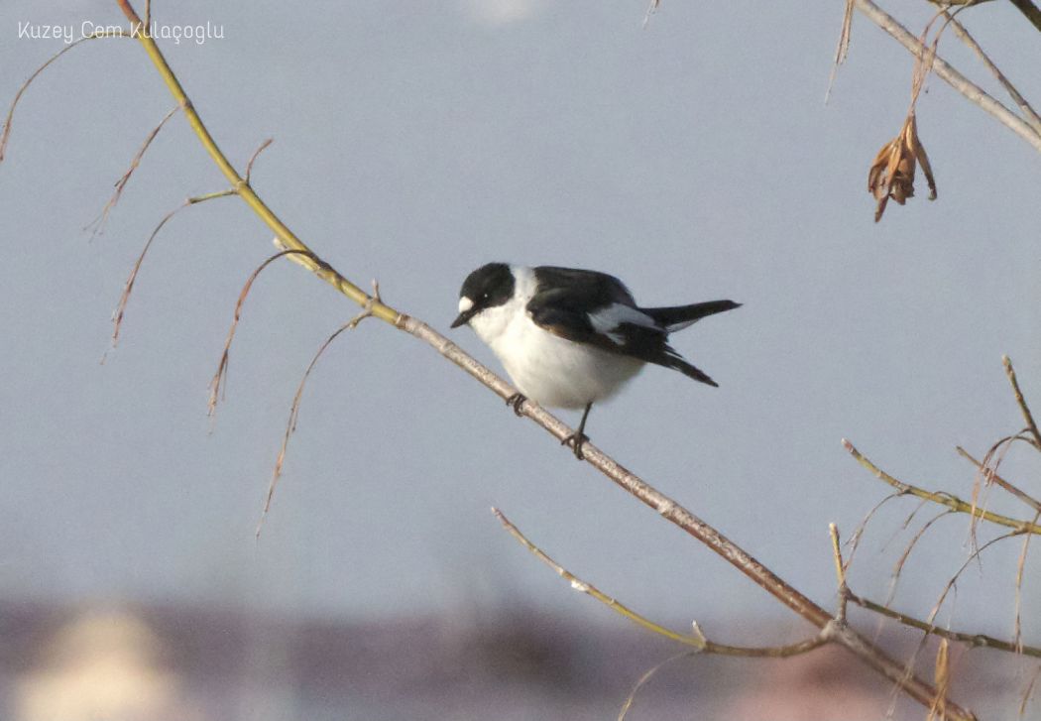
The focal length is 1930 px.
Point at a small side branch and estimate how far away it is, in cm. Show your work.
Location: (657, 627)
Opposite edges: (492, 512), (813, 650)
Apparent size = √((813 - 492)² + (650 - 512)²) = 349 px
Actual size ≈ 14.0 cm
Distance = focal length · actual size / apparent size = 1930 · 14.0 / 349 = 77.4 cm
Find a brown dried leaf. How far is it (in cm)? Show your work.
Location: (898, 168)
Opposite edges: (876, 222), (913, 112)
Apparent size = √((913 - 876)² + (222 - 112)²) = 116 px
Actual size ≈ 4.9 cm
Distance = focal length · actual size / apparent size = 1930 · 4.9 / 116 = 81.5 cm
